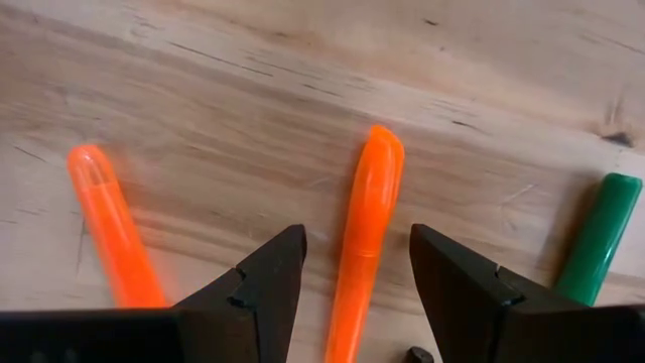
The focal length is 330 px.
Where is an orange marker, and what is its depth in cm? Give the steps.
Location: (377, 177)
Edges: (343, 242), (380, 249)
Apparent span = √((380 − 343)² + (249 − 242)²) = 38 px
Actual span ≈ 1.2 cm
Depth = focal length × actual span / apparent span = 330 × 1.2 / 38 = 10.4 cm
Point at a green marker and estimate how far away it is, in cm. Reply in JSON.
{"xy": [581, 280], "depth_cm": 11.1}
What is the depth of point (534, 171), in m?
0.11
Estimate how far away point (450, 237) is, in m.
0.11
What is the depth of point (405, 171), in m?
0.10
